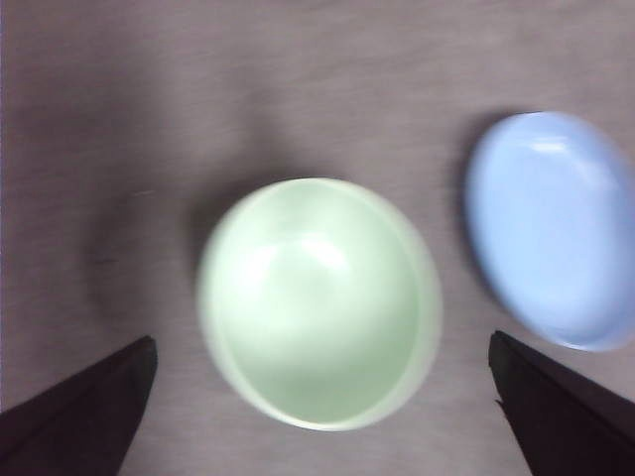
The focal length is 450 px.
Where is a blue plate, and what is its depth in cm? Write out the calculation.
Position in the image: (550, 192)
Edges: (550, 112), (550, 340)
Apparent size = 340 - 112 = 228 px
Physical size: about 19.7 cm
Depth = focal length * physical size / apparent size = 450 * 19.7 / 228 = 38.9 cm
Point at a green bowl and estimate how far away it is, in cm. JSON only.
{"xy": [320, 295], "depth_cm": 31.0}
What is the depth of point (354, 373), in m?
0.27
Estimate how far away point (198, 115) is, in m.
0.30
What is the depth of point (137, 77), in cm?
28.6
